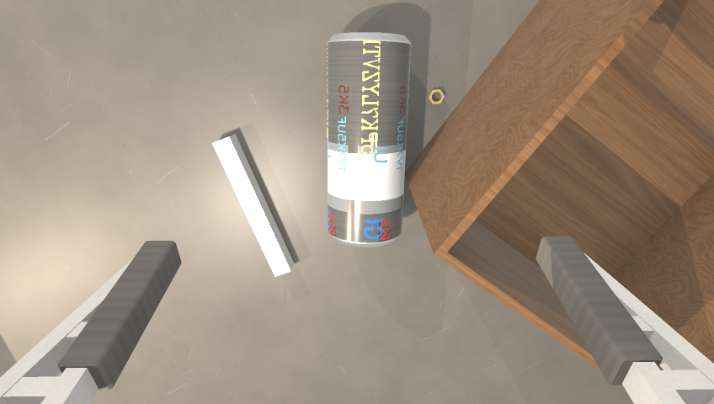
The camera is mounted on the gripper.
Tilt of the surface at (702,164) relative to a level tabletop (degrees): 0
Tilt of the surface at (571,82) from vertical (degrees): 0
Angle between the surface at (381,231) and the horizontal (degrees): 26
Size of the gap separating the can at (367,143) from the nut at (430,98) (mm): 21
